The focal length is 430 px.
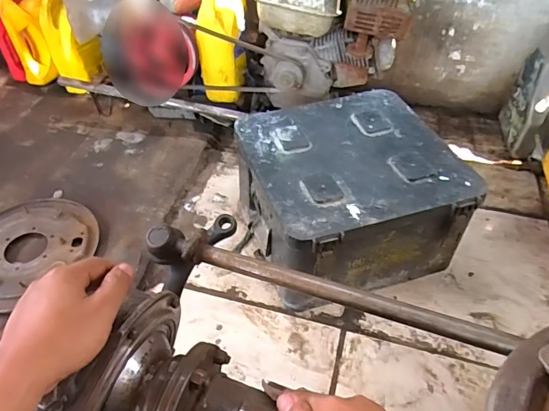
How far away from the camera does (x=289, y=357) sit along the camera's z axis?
0.76 m

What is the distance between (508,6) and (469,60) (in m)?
0.15

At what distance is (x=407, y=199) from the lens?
2.436ft

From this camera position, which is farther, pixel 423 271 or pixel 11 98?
pixel 11 98

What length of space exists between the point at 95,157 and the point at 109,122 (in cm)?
17.2

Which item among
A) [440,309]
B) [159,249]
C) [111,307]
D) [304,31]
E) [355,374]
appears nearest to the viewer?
[111,307]

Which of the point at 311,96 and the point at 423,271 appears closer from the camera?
the point at 423,271

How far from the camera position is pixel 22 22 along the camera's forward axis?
3.749ft

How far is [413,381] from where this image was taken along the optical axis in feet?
2.43

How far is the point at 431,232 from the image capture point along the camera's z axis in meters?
0.78

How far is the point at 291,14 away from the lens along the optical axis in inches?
37.59

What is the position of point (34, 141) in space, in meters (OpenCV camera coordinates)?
(-0.660, -0.176, 1.131)

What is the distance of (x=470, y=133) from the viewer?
1.21 metres

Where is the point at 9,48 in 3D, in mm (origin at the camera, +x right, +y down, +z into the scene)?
(-774, -459, 1201)

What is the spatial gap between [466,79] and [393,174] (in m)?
0.58

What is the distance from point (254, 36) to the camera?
3.651 ft

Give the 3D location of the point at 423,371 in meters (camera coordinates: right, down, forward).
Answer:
(0.257, 0.288, 0.753)

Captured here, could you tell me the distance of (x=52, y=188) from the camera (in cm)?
102.2

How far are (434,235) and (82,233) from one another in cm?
71.4

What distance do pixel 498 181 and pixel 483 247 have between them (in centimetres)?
24.4

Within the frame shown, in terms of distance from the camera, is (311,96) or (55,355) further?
(311,96)

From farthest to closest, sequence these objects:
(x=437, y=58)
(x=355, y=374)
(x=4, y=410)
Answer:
(x=437, y=58)
(x=355, y=374)
(x=4, y=410)

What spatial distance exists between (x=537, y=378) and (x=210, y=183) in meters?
0.81
